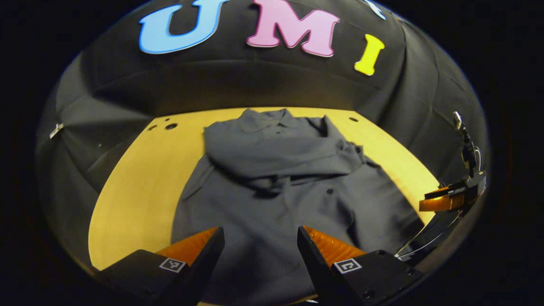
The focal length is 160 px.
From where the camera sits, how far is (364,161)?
1.126 ft

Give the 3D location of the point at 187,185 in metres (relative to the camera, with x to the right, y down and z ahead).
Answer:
(-0.169, 0.073, 0.265)

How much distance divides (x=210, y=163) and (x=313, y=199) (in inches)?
9.32

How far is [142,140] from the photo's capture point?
42.6cm

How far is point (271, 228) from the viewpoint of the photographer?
203mm

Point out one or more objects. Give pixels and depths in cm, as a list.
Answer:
- light wooden table (139, 197): 23.0 cm
- black cloth wall (224, 85): 53.4 cm

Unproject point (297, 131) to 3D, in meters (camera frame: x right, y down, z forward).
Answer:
(0.086, -0.081, 0.496)

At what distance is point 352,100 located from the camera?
2.378 feet

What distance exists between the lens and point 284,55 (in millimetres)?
475

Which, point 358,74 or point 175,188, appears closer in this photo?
point 175,188

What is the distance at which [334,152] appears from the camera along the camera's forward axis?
0.339m

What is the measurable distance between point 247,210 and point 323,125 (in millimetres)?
441

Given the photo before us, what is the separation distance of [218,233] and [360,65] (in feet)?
2.806

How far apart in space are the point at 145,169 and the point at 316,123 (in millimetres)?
595

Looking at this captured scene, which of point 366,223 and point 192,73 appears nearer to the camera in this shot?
point 366,223

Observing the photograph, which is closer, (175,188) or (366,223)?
(366,223)

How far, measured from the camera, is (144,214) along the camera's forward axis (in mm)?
201

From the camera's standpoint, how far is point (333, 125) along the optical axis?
49.8 cm
